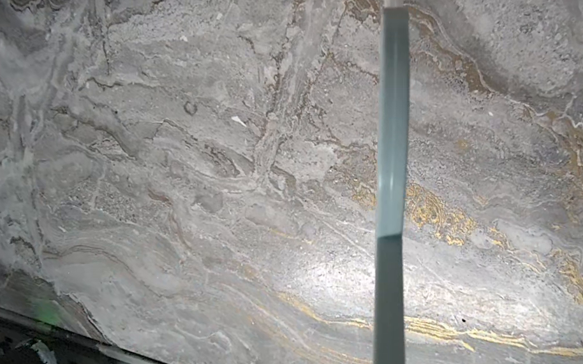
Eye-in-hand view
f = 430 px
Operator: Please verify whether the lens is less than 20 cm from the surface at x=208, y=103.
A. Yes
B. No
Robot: B
